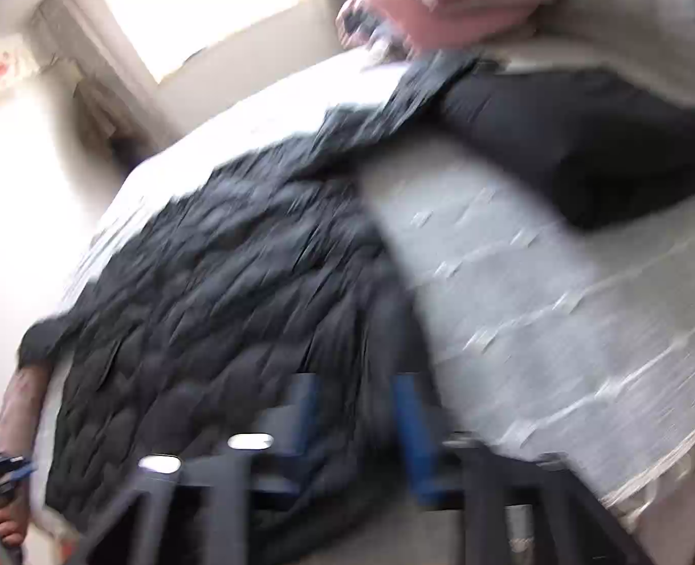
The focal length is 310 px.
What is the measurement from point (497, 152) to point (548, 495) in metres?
0.296

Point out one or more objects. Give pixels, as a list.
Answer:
- folded black garment [601, 142]

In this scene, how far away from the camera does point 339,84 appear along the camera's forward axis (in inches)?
31.27

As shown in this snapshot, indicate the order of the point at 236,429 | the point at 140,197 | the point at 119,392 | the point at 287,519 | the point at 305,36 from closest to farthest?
the point at 287,519 < the point at 236,429 < the point at 119,392 < the point at 140,197 < the point at 305,36

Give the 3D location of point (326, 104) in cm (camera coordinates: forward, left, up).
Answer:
(68.5, 5.4, 44.0)

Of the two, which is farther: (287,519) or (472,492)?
(287,519)

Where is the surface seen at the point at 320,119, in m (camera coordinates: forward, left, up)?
(0.620, 0.062, 0.358)

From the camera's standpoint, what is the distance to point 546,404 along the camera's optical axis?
0.504ft

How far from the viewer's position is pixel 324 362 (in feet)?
0.722

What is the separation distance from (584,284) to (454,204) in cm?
15.4

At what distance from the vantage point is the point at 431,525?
0.136 m

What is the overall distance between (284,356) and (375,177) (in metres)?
0.254

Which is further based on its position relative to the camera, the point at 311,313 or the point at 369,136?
the point at 369,136

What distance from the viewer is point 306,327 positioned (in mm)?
242

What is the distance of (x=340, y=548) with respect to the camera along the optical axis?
0.466ft

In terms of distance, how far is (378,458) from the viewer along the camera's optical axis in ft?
0.554

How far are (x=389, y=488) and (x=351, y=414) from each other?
5.5 centimetres

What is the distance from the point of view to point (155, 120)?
2045mm
